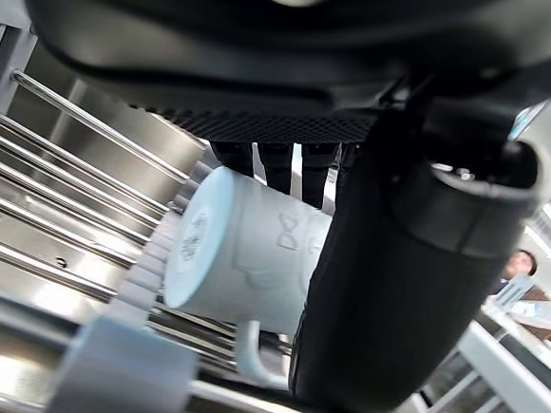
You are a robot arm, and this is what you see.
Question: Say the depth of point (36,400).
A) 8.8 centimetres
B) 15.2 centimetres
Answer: A

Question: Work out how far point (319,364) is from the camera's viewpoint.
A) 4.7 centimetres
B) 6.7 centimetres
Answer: B

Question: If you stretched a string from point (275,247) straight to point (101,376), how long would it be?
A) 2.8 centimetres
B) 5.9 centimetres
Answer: B

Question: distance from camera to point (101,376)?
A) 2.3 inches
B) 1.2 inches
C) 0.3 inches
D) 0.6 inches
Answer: A

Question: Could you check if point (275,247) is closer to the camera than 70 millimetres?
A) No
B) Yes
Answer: A

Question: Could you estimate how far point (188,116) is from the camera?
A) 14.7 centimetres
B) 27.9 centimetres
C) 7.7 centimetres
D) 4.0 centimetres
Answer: C

